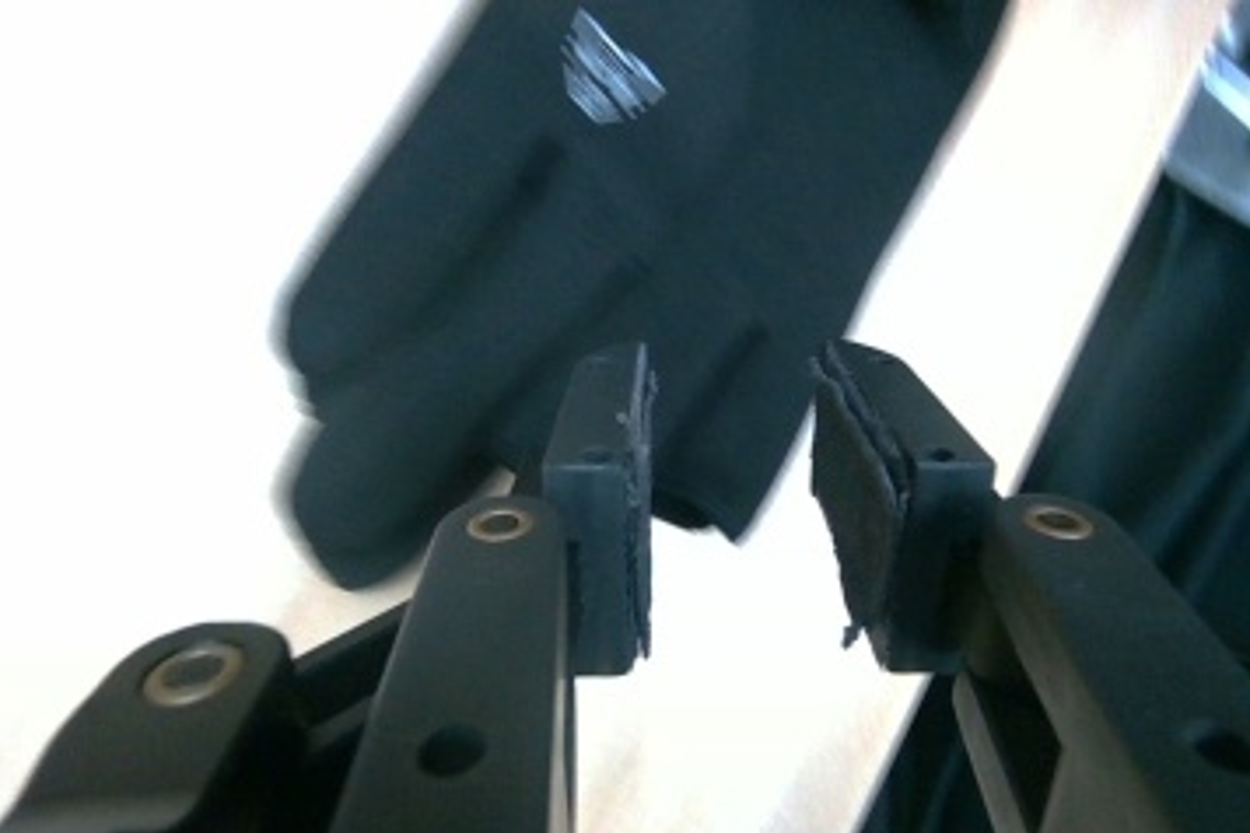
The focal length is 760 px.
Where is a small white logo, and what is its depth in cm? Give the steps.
Location: (614, 85)
Endpoints: (574, 101), (626, 49)
Apparent span = sqrt((626 - 574)**2 + (101 - 49)**2) = 74 px
True span ~ 1.7 cm
Depth = focal length * true span / apparent span = 760 * 1.7 / 74 = 17.5 cm
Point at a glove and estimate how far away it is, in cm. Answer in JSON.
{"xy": [642, 183], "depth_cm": 17.0}
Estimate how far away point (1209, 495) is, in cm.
22.3
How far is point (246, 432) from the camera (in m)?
0.152
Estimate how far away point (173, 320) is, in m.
0.150
